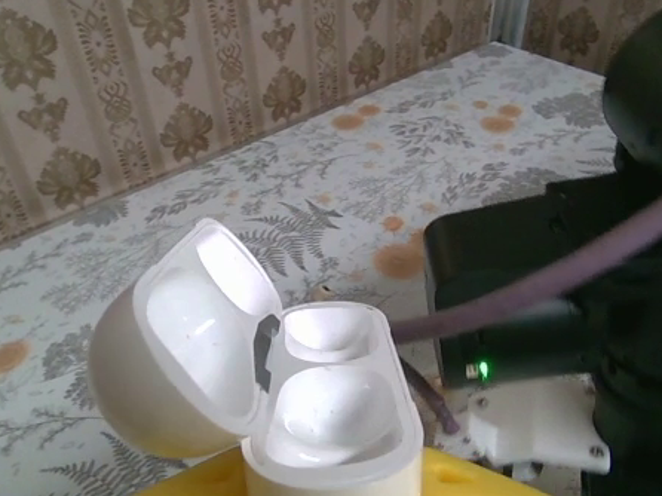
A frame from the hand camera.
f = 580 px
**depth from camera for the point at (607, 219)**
About 8 in.

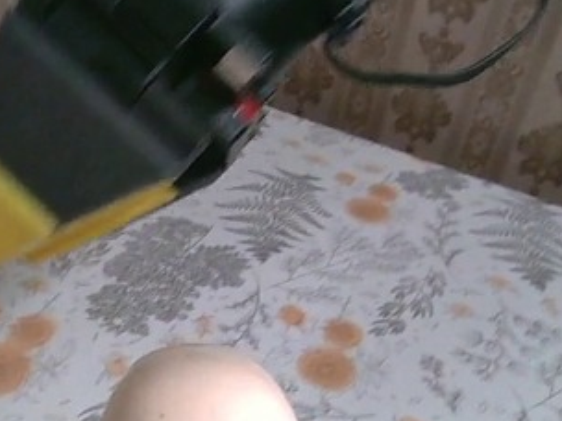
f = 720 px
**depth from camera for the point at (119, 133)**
About 7 in.

